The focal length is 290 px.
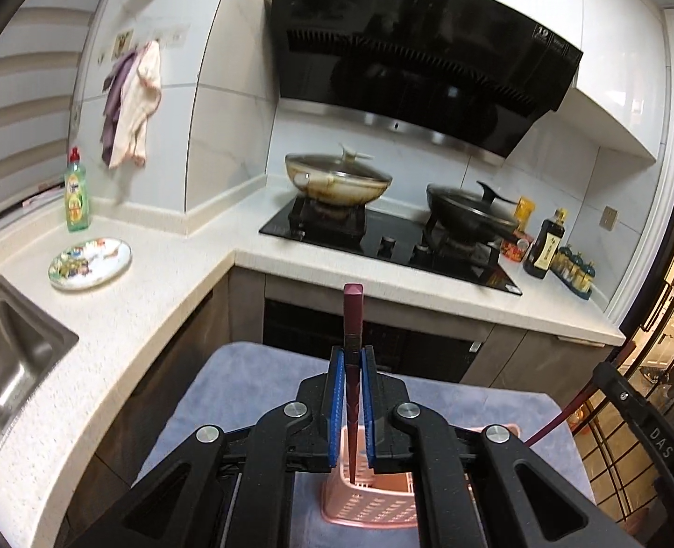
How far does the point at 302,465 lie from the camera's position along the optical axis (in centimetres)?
6.7

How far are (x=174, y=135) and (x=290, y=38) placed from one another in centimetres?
48.4

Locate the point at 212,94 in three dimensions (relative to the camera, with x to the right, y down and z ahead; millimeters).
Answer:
(-300, -423, 535)

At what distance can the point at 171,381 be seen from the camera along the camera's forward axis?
423mm

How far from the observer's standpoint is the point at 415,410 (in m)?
0.08

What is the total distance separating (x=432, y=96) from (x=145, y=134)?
0.86 metres

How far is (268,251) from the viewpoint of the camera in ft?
2.10

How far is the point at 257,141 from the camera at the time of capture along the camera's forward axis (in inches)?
36.34

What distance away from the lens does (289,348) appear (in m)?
0.77

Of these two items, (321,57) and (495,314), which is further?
(321,57)

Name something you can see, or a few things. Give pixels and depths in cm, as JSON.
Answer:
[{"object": "grey-blue towel", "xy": [239, 396], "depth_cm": 37.9}, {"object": "pink basket", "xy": [370, 504], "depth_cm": 19.2}, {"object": "chopstick", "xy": [352, 322], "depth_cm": 11.4}]

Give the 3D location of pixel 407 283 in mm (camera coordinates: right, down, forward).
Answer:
(160, 21, 644)

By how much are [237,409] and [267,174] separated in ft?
3.21

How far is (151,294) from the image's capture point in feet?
1.38

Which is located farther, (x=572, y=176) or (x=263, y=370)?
(x=572, y=176)

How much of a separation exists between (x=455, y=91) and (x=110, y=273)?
106.4 centimetres

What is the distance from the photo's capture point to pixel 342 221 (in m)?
0.86

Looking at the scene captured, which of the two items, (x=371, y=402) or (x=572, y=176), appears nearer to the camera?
(x=371, y=402)
